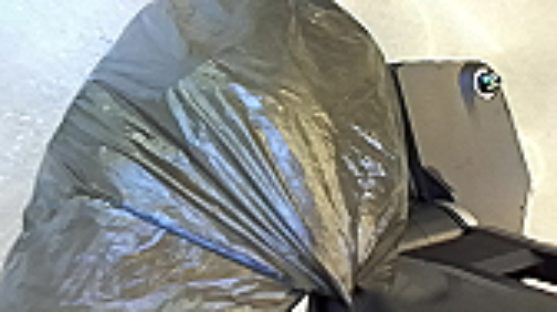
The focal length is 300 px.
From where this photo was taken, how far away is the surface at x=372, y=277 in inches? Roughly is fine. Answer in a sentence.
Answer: The picture puts the surface at x=372, y=277 at a depth of 6 inches.
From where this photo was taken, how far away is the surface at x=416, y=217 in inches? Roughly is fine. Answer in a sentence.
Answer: The picture puts the surface at x=416, y=217 at a depth of 16 inches.
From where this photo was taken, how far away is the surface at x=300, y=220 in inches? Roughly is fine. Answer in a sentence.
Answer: The picture puts the surface at x=300, y=220 at a depth of 5 inches.
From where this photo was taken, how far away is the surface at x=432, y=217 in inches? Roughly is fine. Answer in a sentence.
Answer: The picture puts the surface at x=432, y=217 at a depth of 16 inches.
